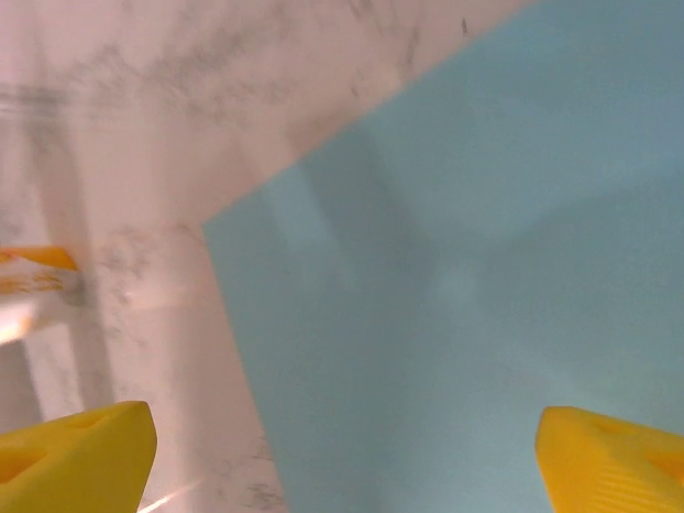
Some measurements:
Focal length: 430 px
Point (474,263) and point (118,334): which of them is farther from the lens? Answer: Point (118,334) sits farther back.
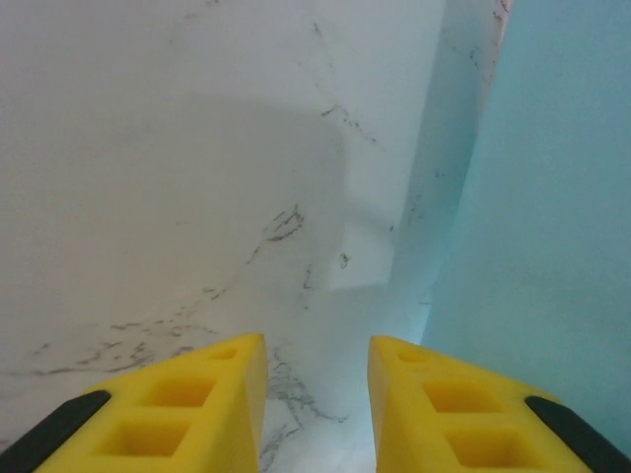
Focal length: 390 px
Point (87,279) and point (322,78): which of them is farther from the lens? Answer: Point (322,78) sits farther back.
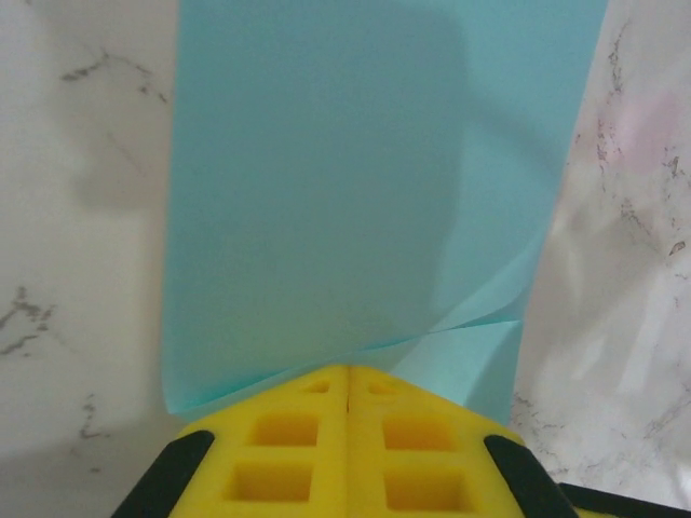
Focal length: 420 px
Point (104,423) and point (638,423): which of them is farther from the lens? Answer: Point (638,423) sits farther back.
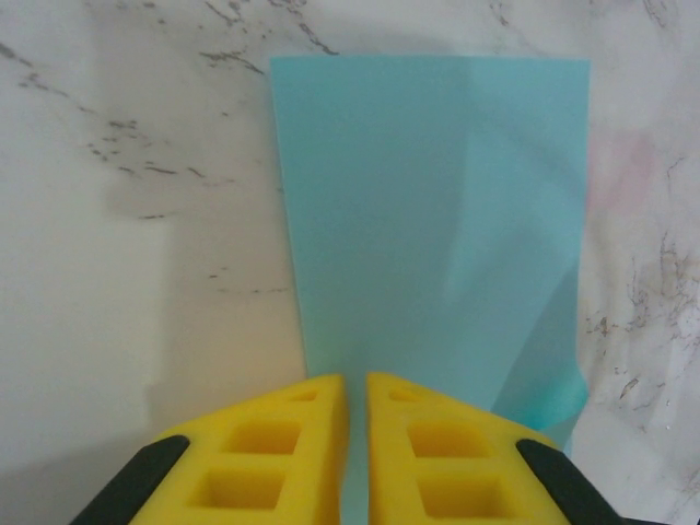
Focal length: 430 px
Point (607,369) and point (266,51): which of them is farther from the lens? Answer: Point (607,369) sits farther back.
